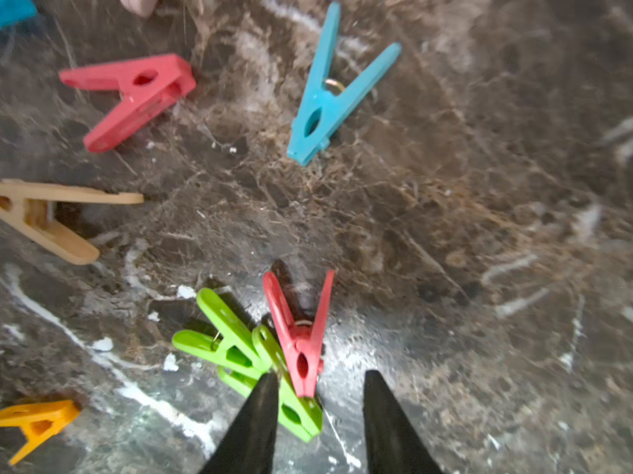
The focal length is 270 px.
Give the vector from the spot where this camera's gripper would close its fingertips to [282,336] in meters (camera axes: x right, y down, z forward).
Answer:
(-0.017, -0.008, 0.025)

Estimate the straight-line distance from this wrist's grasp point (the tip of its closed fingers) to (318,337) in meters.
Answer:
0.024

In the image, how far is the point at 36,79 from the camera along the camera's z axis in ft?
0.416

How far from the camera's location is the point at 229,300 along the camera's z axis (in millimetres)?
134

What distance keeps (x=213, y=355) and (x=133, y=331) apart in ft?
0.167

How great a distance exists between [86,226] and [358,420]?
167 mm

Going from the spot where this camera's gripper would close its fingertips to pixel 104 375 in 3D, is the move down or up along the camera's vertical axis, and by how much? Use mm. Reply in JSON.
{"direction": "down", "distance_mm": 21}

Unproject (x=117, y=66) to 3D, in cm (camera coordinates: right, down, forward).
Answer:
(-8.2, -6.5, 11.0)

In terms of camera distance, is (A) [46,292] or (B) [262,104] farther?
(A) [46,292]

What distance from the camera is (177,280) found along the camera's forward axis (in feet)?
0.444

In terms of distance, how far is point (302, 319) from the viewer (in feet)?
0.430

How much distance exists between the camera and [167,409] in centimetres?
14.8

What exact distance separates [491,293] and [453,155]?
6.0cm

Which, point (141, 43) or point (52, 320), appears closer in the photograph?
point (141, 43)

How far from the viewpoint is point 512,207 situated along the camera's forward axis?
0.112 m

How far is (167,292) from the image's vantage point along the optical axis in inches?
5.38

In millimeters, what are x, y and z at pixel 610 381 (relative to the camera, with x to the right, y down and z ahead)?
(133, 61, 119)

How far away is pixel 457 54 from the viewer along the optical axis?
10.6cm

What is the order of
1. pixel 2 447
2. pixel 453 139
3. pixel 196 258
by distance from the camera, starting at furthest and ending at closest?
1. pixel 2 447
2. pixel 196 258
3. pixel 453 139

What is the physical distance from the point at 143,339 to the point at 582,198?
21.5cm

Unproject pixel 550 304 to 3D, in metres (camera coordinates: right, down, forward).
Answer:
(0.103, 0.028, 0.116)

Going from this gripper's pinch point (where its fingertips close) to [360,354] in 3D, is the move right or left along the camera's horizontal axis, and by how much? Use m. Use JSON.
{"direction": "right", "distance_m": 0.020}

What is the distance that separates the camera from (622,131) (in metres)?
0.103

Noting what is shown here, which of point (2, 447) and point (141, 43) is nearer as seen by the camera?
point (141, 43)

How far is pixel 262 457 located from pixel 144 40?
158 mm

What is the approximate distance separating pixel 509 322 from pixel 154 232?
172mm

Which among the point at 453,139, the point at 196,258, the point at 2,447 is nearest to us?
the point at 453,139
